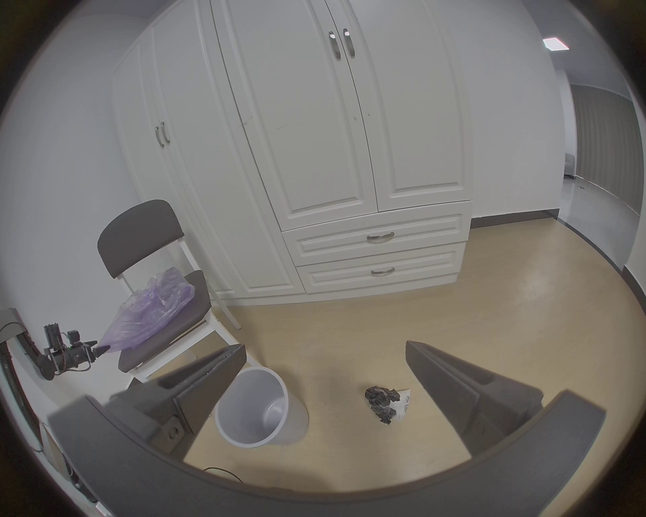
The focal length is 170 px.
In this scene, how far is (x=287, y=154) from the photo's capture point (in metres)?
0.546

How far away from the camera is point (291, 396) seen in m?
0.409

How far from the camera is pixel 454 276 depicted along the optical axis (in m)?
0.757

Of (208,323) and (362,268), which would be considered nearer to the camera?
(208,323)

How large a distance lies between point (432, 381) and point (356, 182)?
2.019 ft

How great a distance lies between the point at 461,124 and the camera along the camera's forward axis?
40.2 cm

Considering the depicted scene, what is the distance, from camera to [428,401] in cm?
41.7

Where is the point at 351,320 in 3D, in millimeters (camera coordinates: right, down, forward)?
(134, 291, 793)

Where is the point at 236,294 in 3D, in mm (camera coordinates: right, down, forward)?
(-533, 215, 1000)

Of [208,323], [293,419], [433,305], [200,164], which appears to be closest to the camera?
[293,419]

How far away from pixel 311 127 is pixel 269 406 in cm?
99.2

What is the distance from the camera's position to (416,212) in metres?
0.605

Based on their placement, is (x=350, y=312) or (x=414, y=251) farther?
(x=350, y=312)

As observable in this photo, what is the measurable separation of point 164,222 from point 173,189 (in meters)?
0.220

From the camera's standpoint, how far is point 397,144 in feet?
1.604

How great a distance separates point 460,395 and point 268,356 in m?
0.847

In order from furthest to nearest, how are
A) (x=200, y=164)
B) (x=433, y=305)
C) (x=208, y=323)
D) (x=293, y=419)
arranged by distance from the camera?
(x=433, y=305)
(x=200, y=164)
(x=208, y=323)
(x=293, y=419)

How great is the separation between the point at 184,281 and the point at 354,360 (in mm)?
666

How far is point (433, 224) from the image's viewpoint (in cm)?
61.8

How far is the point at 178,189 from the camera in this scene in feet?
2.098

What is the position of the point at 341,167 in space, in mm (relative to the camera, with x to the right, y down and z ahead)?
(62, -315, 556)

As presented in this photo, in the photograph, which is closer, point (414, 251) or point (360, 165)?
point (360, 165)

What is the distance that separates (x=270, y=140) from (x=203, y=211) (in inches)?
17.90
